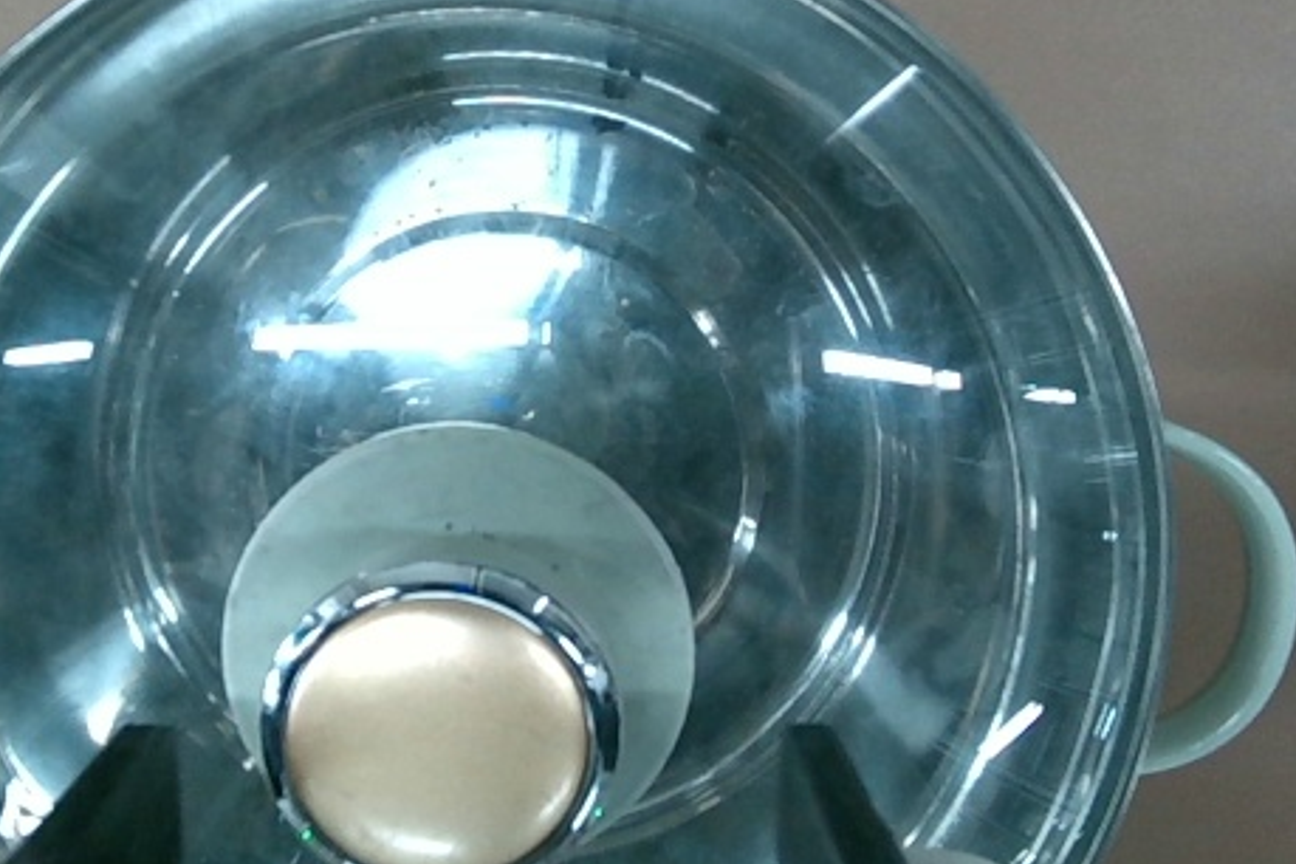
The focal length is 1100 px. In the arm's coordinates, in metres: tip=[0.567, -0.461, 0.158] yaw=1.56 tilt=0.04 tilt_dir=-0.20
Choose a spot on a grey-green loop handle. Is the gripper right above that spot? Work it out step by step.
Grey-green loop handle: pixel (1246, 681)
Spot straight below the gripper: (479, 753)
Error right in the image ≈ 0.150 m
Error up in the image ≈ -0.016 m (measured in the arm's xy plane; from this camera angle, the point appears above the landing spot)
Image right, in the arm's axes = (cos(yaw), sin(yaw)) = (cos(1.56), sin(1.56)) = (0.011, 1.000)
Image up, in the arm's axes = (-sin(yaw), cos(yaw)) = (-1.000, 0.011)
Move = error right · image right + error up · image up = 0.150 · (0.011, 1.000) + (-0.016) · (-1.000, 0.011) = (0.018, 0.150) m
Goal = tip + move = (0.567, -0.461) + (0.018, 0.150) = (0.585, -0.311) m
Length of the move = √(0.018² + 0.150²) = 0.151 m
Lined up (within 0.02 m)? 0.151 ≥ 0.02, so no
